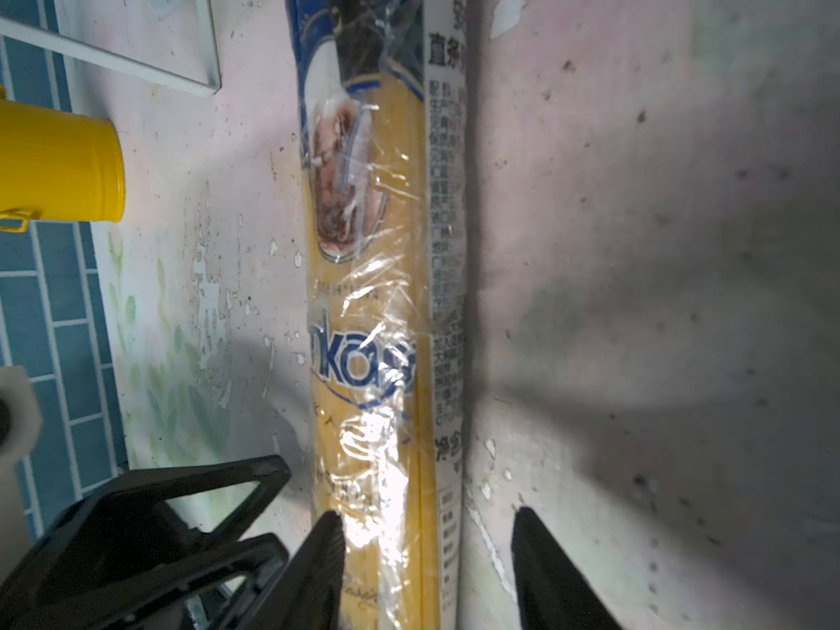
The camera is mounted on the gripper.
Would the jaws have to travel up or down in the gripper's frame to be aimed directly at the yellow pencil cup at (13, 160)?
Up.
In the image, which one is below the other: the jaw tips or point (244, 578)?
Point (244, 578).
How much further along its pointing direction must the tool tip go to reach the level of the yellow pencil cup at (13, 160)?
About 0.244 m.
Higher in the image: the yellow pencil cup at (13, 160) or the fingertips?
The yellow pencil cup at (13, 160).
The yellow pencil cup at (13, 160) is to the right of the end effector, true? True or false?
false
